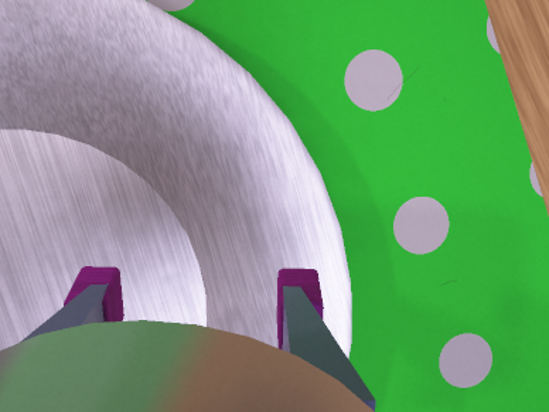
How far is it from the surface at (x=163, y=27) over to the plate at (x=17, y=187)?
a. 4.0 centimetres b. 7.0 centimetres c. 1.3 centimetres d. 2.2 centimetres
b

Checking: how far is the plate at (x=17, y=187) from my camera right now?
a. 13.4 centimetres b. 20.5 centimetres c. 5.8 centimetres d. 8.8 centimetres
b

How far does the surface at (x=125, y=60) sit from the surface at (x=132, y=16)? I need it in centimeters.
1.3 centimetres.

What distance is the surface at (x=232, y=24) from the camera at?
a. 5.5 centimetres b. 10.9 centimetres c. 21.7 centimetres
c

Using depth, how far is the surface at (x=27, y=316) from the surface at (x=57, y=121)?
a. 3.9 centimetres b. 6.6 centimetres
b

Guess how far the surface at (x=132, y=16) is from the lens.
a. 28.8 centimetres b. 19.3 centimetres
b

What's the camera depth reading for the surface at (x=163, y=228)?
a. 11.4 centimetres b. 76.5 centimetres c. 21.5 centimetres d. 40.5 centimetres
c

